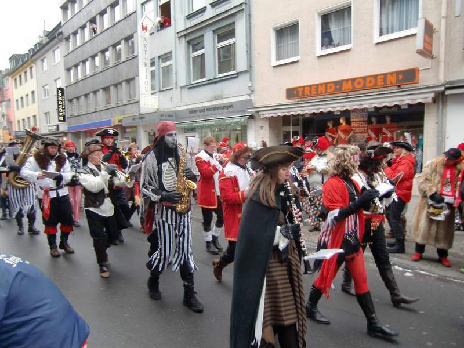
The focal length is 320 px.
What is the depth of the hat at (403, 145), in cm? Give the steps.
Opposite edges: (390, 142), (413, 148)
Real size ≈ 35.2 cm
Size in the image = √((413 − 390)² + (148 − 142)²) = 24 px
Distance = focal length × real size / size in the image = 320 × 35.2 / 24 = 469.3 cm
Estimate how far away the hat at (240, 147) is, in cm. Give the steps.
Opposite edges: (231, 150), (246, 143)
Real size ≈ 19.0 cm
Size in the image = √((246 − 231)² + (150 − 143)²) = 17 px
Distance = focal length × real size / size in the image = 320 × 19.0 / 17 = 357.6 cm
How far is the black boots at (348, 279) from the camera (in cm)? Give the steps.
Opposite edges: (345, 266), (350, 295)
Real size ≈ 32.1 cm
Size in the image = √((350 − 345)² + (295 − 266)²) = 29 px
Distance = focal length × real size / size in the image = 320 × 32.1 / 29 = 354.2 cm
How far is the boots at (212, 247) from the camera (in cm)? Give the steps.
Opposite edges: (205, 241), (215, 254)
Real size ≈ 26.1 cm
Size in the image = √((215 − 205)² + (254 − 241)²) = 16 px
Distance = focal length × real size / size in the image = 320 × 26.1 / 16 = 522.0 cm
